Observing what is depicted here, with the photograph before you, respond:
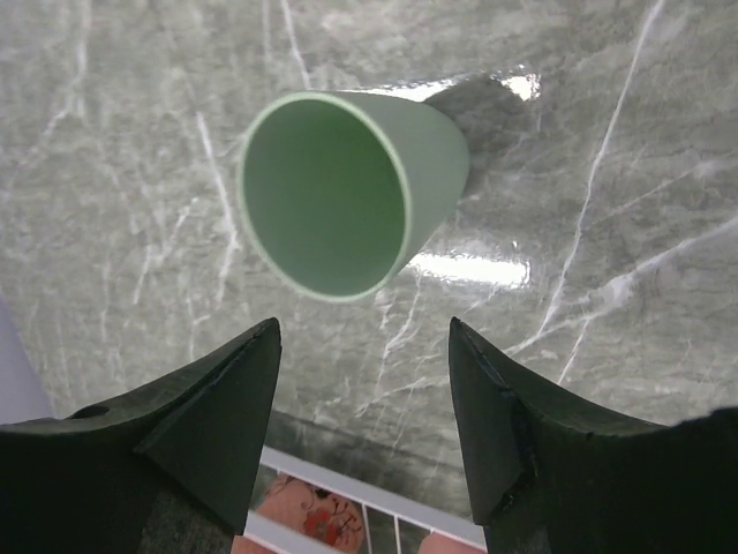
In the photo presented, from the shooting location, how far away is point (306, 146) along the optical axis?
7.48 inches

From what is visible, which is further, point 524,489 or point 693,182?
point 693,182

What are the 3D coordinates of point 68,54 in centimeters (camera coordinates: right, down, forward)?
(-24.8, -17.6, 36.0)

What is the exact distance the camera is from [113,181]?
1.295 ft

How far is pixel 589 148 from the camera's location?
0.695 ft

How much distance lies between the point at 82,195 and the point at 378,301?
1.047 ft

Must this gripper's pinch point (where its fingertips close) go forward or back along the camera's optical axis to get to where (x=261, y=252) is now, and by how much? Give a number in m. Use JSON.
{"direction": "forward", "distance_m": 0.040}

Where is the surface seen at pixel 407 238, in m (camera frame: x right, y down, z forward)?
(0.010, -0.012, 0.153)

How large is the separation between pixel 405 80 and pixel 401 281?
11.8 centimetres

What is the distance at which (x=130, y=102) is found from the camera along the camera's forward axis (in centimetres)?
34.7

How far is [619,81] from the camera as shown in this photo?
0.645ft

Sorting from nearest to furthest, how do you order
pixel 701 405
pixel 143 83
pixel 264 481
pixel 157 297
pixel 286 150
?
pixel 286 150 → pixel 701 405 → pixel 143 83 → pixel 264 481 → pixel 157 297

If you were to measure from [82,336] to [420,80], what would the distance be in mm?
511

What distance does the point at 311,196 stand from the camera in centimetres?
20.5

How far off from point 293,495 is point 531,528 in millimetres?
285

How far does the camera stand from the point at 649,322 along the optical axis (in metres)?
0.228

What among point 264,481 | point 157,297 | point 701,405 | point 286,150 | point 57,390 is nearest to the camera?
point 286,150

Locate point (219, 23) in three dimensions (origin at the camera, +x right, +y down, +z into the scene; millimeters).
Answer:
(-99, -158, 282)

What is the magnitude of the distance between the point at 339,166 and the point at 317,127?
3.2 cm

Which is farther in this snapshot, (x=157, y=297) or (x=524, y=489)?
(x=157, y=297)

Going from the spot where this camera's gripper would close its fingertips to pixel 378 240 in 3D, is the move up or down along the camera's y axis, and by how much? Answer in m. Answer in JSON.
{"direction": "up", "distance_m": 0.035}

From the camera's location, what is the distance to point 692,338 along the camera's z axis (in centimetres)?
22.1

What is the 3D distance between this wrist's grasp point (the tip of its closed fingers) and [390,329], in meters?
0.161

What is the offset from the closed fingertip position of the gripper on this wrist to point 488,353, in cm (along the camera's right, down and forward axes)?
(3.2, 0.1, -3.9)

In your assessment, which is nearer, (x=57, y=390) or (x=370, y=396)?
(x=370, y=396)

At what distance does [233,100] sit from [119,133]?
0.132 meters

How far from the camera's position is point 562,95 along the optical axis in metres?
0.209
